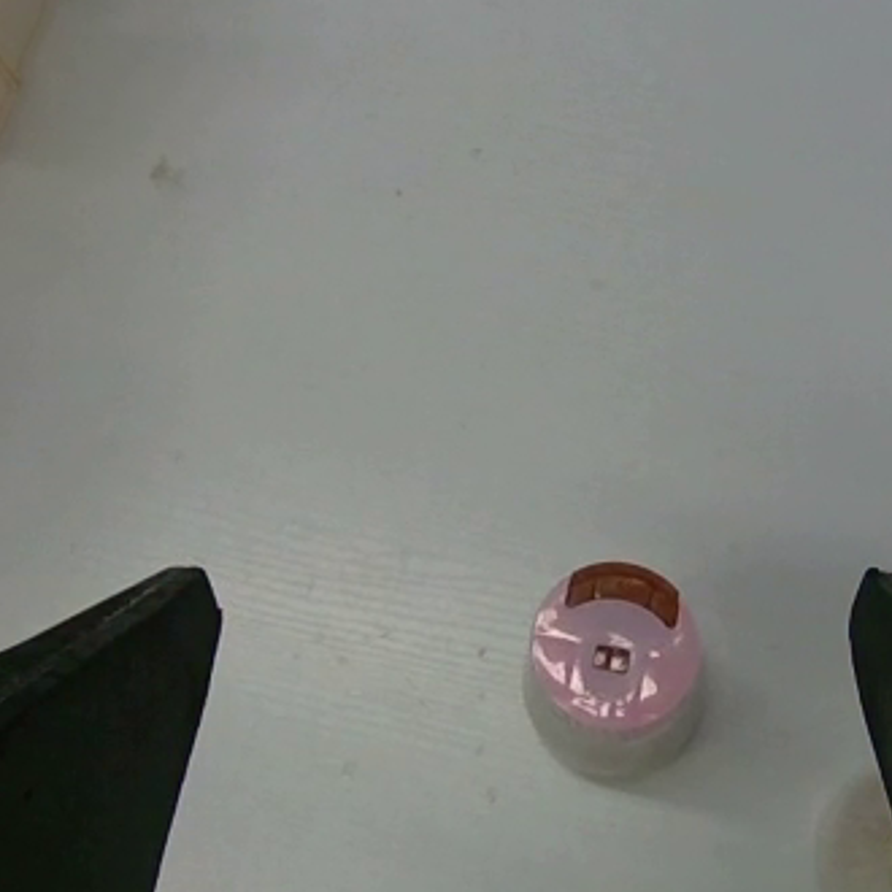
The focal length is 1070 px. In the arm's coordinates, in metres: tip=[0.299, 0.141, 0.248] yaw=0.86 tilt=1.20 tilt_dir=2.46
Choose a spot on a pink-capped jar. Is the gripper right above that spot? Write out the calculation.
Pink-capped jar: pixel (617, 655)
Where the gripper would land: (566, 704)
Error right in the image ≈ 0.014 m
Error up in the image ≈ 0.013 m
Image right, in the arm's axes = (cos(yaw), sin(yaw)) = (cos(0.86), sin(0.86)) = (0.652, 0.758)
Image up, in the arm's axes = (-sin(yaw), cos(yaw)) = (-0.758, 0.652)
Move = error right × image right + error up × image up = 0.014 × (0.652, 0.758) + 0.013 × (-0.758, 0.652) = (-0.001, 0.019) m
New position = tip + move = (0.299, 0.141) + (-0.001, 0.019) = (0.298, 0.160) m
Length of the move = √((-0.001)² + 0.019²) = 0.019 m
Lined up (within 0.02 m)? 0.019 < 0.02, so yes
